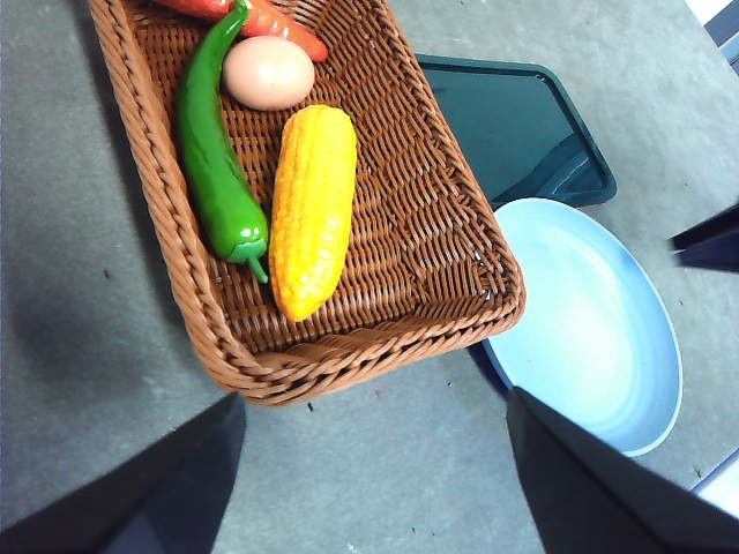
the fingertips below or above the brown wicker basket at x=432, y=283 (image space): Below.
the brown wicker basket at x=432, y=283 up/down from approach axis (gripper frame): Down 52mm.
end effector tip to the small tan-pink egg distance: 263mm.
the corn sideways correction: Left 36mm.
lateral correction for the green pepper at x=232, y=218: Left.
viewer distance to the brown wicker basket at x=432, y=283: 342mm.
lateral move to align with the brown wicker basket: Right 34mm.
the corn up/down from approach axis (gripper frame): Up 19mm.
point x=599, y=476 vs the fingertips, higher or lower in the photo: Lower.
